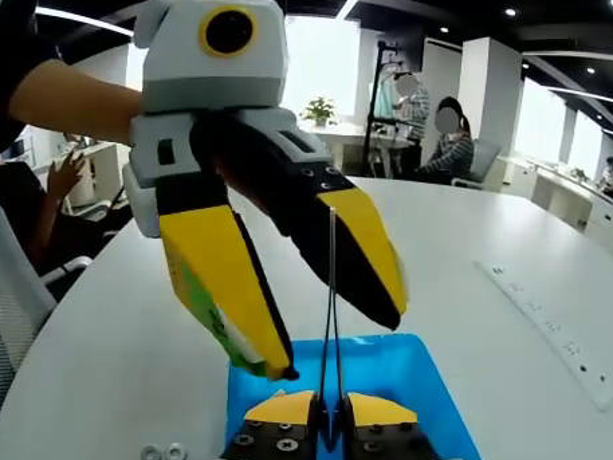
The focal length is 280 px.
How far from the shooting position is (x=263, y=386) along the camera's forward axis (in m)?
0.16

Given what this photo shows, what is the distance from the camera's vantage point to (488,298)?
0.29 meters

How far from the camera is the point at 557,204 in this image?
213.7cm

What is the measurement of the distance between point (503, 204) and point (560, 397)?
0.70 metres

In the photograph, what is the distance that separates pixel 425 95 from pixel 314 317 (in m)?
2.73

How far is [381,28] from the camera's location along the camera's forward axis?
3.54 meters

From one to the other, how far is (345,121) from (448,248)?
13.153 feet

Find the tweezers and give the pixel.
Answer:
[331, 302]

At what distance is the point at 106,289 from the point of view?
10.92 inches

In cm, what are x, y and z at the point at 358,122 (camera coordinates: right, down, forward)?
(74.8, -163.3, 401.1)

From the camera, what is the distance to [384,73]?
172.9cm

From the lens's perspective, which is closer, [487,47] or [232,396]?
[232,396]

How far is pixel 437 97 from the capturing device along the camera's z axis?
382.2 centimetres

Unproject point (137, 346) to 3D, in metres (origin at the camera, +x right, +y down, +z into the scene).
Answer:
(-0.155, 0.098, 0.207)

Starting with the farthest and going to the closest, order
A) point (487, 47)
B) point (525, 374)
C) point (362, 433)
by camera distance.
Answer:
point (487, 47) > point (525, 374) > point (362, 433)

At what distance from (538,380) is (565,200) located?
3.21m

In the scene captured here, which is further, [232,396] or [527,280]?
[527,280]

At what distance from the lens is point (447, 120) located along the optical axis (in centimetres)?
186.8
